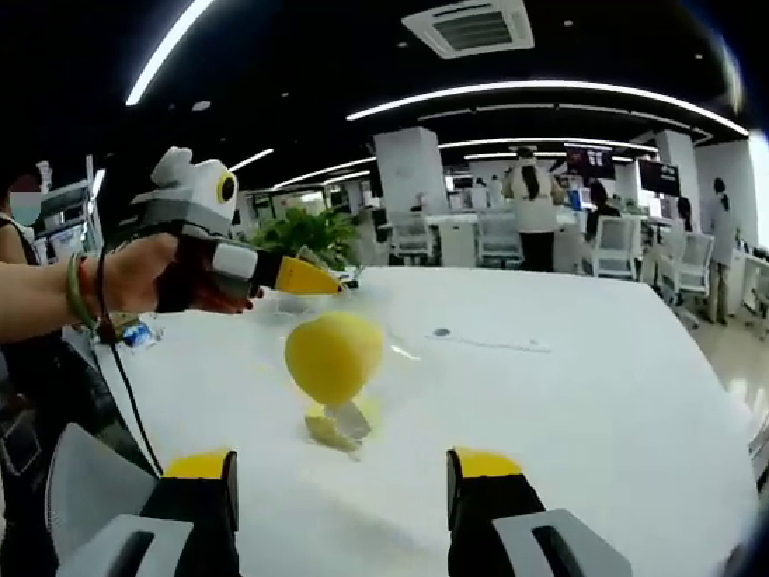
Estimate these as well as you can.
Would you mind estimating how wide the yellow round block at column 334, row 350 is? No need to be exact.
3 inches

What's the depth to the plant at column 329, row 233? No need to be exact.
34 inches

